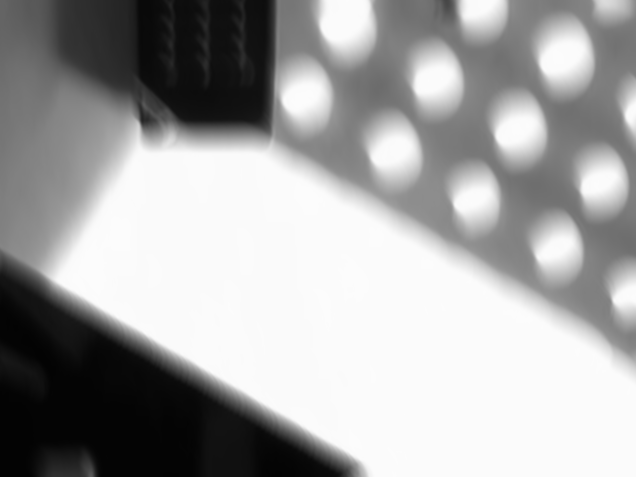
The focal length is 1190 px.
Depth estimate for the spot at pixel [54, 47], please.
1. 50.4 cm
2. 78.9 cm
1
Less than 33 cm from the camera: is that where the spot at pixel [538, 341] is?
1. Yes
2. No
2
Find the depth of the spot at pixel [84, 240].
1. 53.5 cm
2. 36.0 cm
1
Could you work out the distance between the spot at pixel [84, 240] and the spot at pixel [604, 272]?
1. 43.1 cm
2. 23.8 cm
2
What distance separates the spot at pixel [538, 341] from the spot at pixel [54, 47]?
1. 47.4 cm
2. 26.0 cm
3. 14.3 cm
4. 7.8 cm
2
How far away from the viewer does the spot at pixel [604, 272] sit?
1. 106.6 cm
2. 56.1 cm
2
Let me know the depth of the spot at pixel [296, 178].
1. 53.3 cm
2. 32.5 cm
1
